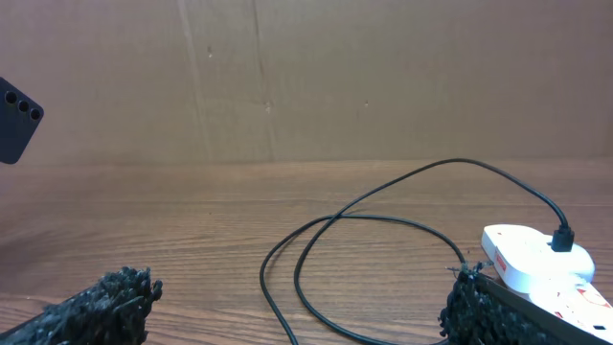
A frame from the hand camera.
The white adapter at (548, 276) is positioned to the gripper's right.
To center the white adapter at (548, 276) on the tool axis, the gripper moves 0.209 m to the right and 0.121 m down.
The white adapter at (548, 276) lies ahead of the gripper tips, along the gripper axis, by 0.132 m.
